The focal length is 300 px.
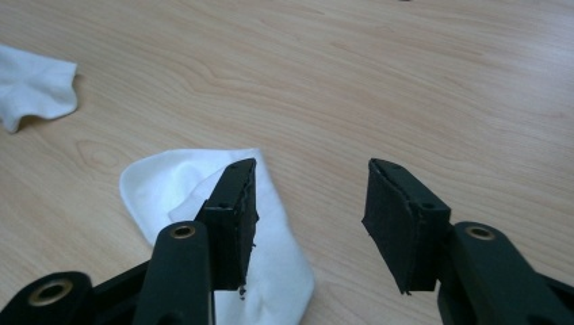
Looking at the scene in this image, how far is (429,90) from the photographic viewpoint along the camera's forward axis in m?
0.263

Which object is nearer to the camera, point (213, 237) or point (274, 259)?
point (213, 237)

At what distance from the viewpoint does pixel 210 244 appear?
72 millimetres

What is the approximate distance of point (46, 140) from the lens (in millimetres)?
230

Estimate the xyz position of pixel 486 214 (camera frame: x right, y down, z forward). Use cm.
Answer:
(12.9, 3.4, 18.9)

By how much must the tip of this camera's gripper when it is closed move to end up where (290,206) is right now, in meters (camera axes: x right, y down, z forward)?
(-0.006, 0.023, 0.082)

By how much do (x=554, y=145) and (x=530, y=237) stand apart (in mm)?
92

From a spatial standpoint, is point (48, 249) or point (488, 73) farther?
point (488, 73)

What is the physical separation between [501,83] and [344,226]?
0.704 feet

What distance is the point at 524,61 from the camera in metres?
0.289

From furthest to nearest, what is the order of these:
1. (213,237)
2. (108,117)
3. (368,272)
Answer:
1. (108,117)
2. (368,272)
3. (213,237)

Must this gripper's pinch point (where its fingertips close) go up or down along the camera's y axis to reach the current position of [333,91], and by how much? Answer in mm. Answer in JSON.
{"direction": "up", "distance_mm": 70}

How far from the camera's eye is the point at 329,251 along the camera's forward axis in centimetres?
17.5

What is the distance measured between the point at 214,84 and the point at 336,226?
17.1cm

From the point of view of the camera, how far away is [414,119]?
24.1 cm

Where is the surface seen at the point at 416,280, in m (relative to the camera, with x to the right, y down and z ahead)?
(0.033, 0.030, 0.073)

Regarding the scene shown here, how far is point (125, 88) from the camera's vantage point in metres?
0.267

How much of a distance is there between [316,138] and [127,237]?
0.146 metres

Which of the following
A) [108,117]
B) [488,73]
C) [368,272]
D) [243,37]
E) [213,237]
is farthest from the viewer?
[243,37]

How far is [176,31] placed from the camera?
12.83 inches

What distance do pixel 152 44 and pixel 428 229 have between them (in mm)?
331

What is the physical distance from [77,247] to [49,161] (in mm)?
82

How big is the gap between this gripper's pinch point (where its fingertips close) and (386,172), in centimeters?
3.2

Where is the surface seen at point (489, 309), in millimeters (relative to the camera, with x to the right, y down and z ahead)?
(34, 25, 49)

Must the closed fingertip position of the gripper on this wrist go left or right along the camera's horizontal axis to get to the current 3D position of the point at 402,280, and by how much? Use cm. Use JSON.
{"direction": "right", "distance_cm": 2.1}

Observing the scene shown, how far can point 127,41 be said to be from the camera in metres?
0.315

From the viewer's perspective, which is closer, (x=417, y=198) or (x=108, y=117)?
(x=417, y=198)
